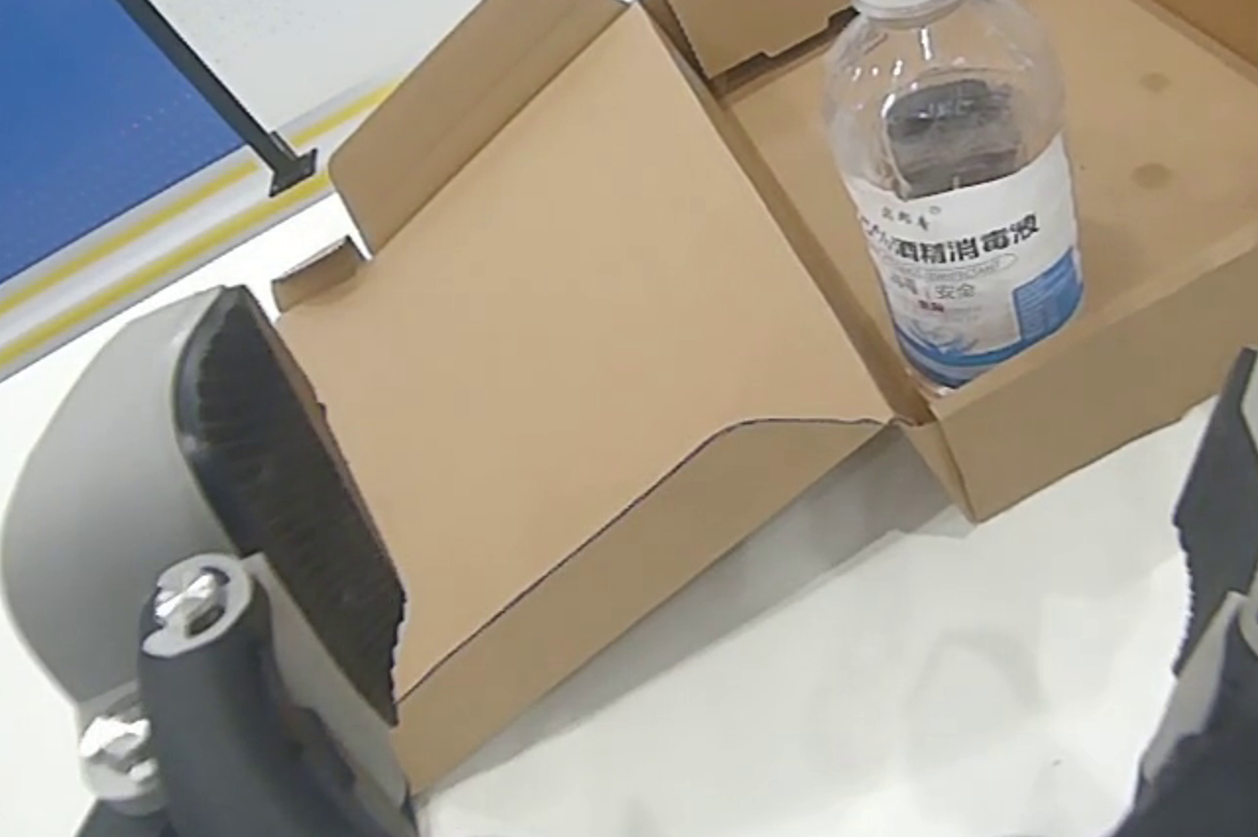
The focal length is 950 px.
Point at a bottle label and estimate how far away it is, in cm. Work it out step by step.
Position in the image: (981, 272)
Endpoints: (883, 285), (1076, 246)
Size in the image = sqrt((1076 - 883)^2 + (285 - 246)^2) = 197 px
Real size ≈ 5.7 cm
Distance = focal length * real size / size in the image = 950 * 5.7 / 197 = 27.5 cm
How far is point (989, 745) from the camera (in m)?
0.266
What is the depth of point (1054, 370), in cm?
26.8
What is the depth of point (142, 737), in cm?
8.4
